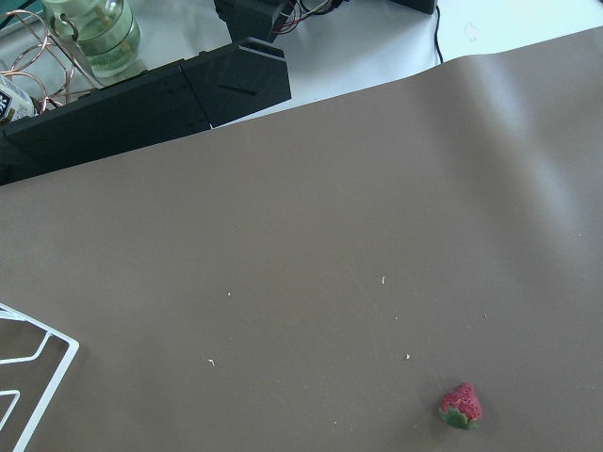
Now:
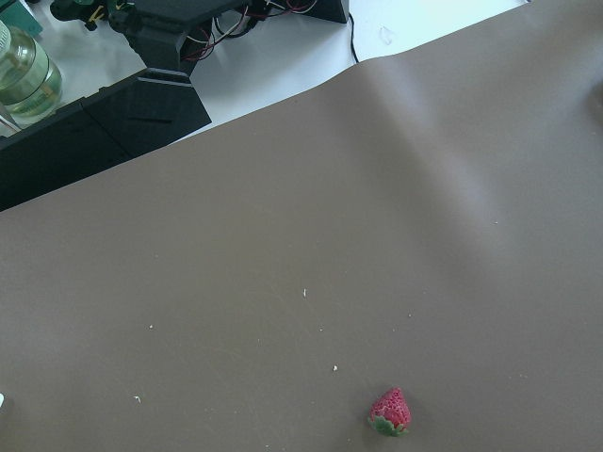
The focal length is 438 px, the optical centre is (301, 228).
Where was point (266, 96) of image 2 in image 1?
[344, 79]
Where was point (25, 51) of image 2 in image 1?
[113, 4]
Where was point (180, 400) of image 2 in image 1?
[253, 369]
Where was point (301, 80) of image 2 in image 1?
[380, 67]
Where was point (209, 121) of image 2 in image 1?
[289, 97]
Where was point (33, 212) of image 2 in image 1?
[117, 167]
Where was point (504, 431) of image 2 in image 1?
[568, 437]
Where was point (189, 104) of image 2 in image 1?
[277, 78]
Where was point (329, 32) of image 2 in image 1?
[413, 21]
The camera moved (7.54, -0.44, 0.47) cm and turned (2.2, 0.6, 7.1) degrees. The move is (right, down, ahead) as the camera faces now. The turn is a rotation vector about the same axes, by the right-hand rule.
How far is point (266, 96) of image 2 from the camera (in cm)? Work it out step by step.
In image 1: (344, 79)
Lens distortion: small
Without the rotation = (344, 79) rotated by (-2.2, -0.6, -7.1) degrees = (321, 94)
Shift in x = 321 - 266 = 55 px
Pixels from centre = 321 - 301 = 20 px
Depth = (focal length × move right - pixels from centre × move ahead) / shift = (438 × 7.54 - 20 × 0.47) / 55 = (3302.52 - 9.4) / 55 = 3293.12 / 55 = 59.9 cm
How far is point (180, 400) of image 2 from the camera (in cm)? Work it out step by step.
In image 1: (253, 369)
Lens distortion: small
Without the rotation = (253, 369) rotated by (-2.2, -0.6, -7.1) degrees = (267, 393)
Shift in x = 267 - 180 = 87 px
Pixels from centre = 267 - 301 = -34 px
Depth = (focal length × move right - pixels from centre × move ahead) / shift = (438 × 7.54 - (-34) × 0.47) / 87 = (3302.52 - (-15.98)) / 87 = 3318.5 / 87 = 38.1 cm
